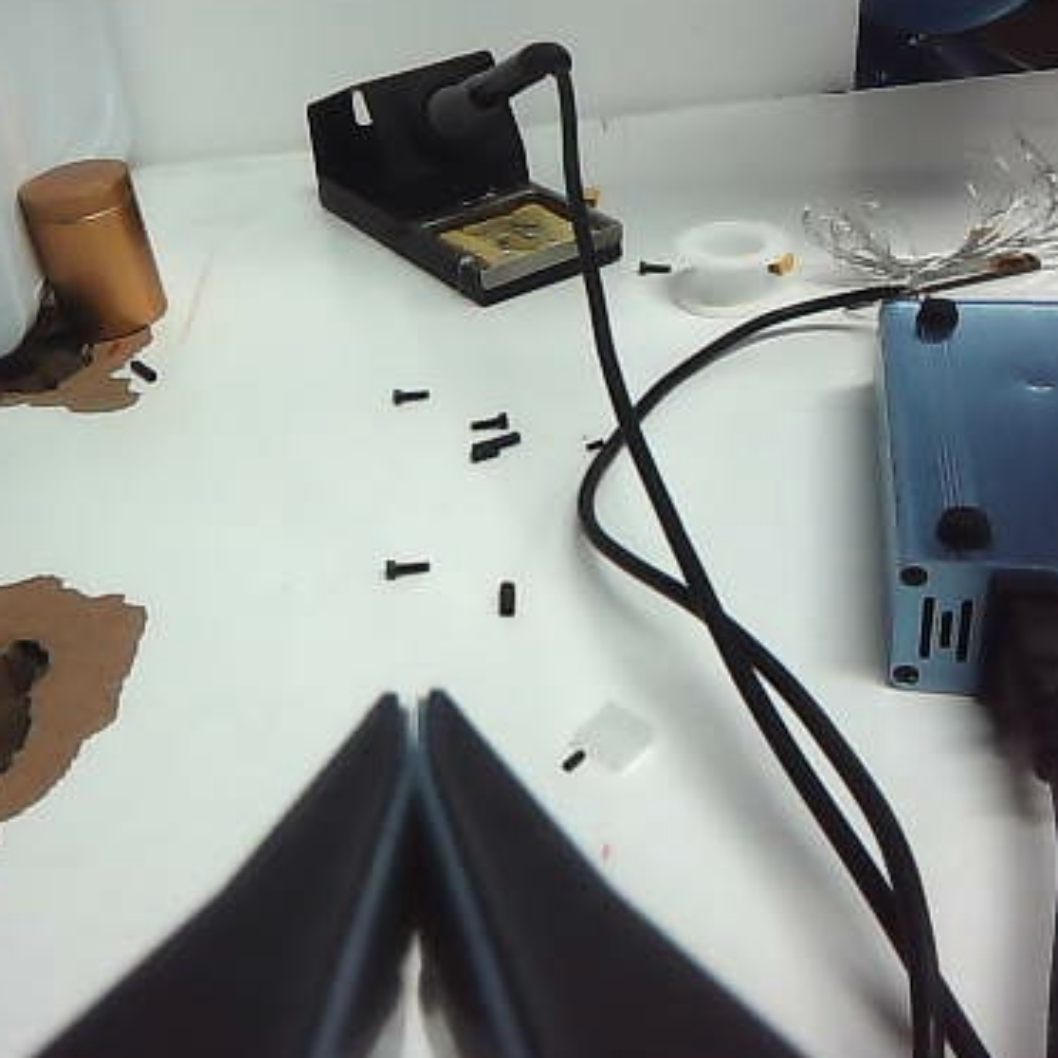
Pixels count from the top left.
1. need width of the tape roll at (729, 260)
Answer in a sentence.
The tape roll at (729, 260) measures 48 mm across.
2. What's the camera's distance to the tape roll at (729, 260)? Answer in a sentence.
The estimated depth of the tape roll at (729, 260) from the camera is 539 mm.
